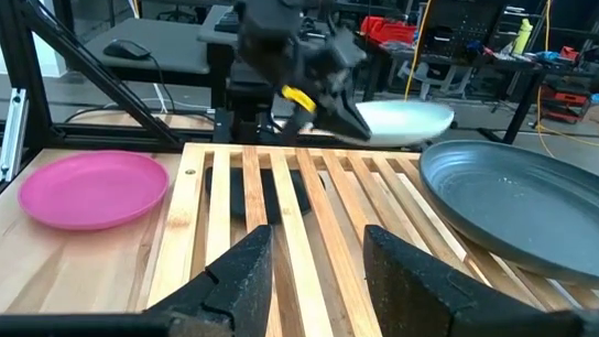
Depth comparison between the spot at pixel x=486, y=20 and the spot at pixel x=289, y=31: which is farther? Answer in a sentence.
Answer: Comparing the spot at pixel x=486, y=20 with the spot at pixel x=289, y=31, the object at greater depth is the spot at pixel x=486, y=20.
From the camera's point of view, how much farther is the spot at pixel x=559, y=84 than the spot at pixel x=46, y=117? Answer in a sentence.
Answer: The depth of the spot at pixel x=559, y=84 exceeds that of the spot at pixel x=46, y=117 by 2974 millimetres.
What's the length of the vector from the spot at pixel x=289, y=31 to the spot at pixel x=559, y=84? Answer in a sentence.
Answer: The real-world distance between the spot at pixel x=289, y=31 and the spot at pixel x=559, y=84 is approximately 4148 millimetres.
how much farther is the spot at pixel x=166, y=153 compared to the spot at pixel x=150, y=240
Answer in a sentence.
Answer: Behind the spot at pixel x=150, y=240, at a greater camera distance, sits the spot at pixel x=166, y=153, by 200 millimetres.
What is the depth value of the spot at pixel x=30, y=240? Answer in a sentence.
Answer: The distance between the camera and the spot at pixel x=30, y=240 comes out to 428 millimetres.
